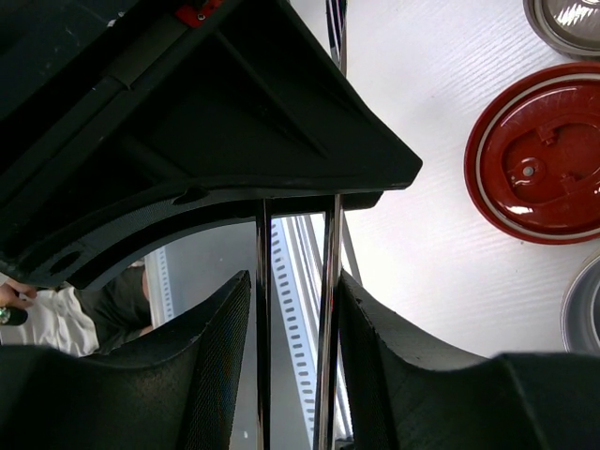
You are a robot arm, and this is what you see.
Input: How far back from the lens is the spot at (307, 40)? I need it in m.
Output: It's 0.113 metres away.
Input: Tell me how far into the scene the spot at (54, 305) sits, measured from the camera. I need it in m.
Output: Roughly 1.068 metres from the viewpoint.
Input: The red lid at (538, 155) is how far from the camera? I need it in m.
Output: 0.253 metres or so.
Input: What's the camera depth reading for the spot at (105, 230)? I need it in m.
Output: Roughly 0.084 metres.
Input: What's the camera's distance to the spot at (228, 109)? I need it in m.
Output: Somewhere near 0.107 metres.
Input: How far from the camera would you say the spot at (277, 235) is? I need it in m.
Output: Roughly 0.479 metres.
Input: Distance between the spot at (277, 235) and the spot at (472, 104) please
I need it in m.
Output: About 0.273 metres apart.
